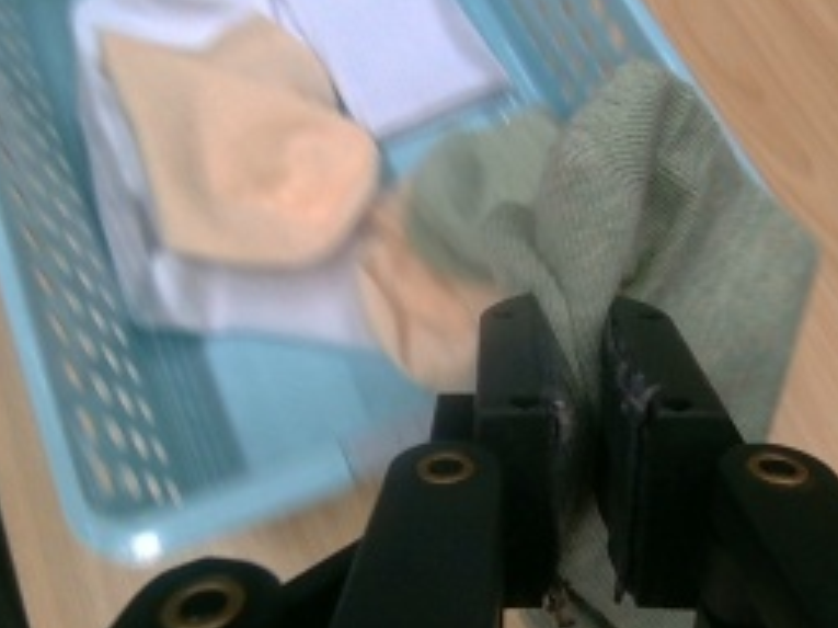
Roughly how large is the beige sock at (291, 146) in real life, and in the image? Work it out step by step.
True size ≈ 8.5 cm
Edge pixels: (141, 154), (374, 142)
Size in pixels = √((374 - 141)² + (154 - 142)²) = 233 px
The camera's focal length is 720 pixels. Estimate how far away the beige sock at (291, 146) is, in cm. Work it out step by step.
Depth = focal length × true size / size in pixels = 720 × 8.5 / 233 = 26.3 cm
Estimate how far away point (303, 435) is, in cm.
26.1
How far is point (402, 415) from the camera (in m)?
0.25
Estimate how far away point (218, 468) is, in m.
0.25
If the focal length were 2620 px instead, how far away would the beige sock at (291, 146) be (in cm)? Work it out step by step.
Depth = focal length × true size / size in pixels = 2620 × 8.5 / 233 = 95.6 cm
